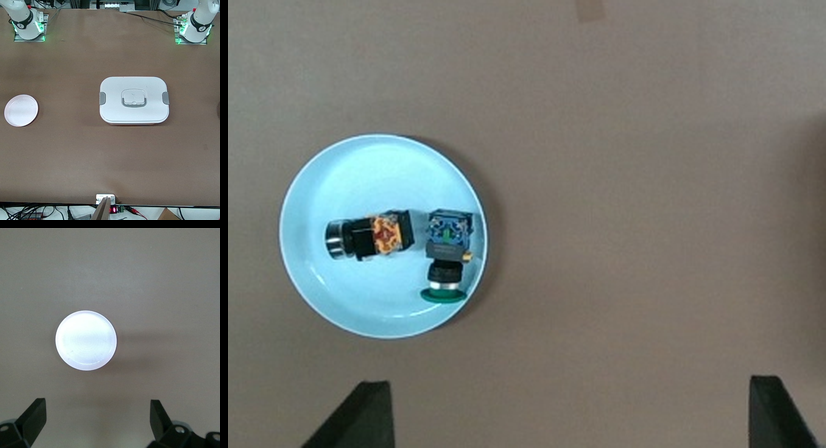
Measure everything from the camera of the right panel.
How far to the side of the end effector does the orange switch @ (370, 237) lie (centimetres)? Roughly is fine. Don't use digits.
Left: twenty centimetres.
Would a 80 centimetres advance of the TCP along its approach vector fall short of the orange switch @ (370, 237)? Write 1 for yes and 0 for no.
0
